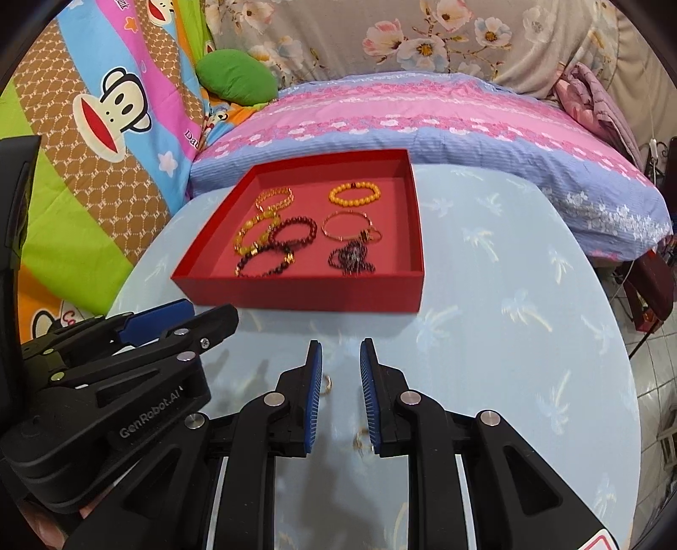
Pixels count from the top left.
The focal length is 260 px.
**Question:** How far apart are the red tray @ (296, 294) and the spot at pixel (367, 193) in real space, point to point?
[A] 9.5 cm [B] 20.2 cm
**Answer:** [B] 20.2 cm

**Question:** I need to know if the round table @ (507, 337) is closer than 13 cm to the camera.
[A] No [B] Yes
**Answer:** [A] No

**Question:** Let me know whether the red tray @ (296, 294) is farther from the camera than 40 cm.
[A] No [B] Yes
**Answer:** [A] No

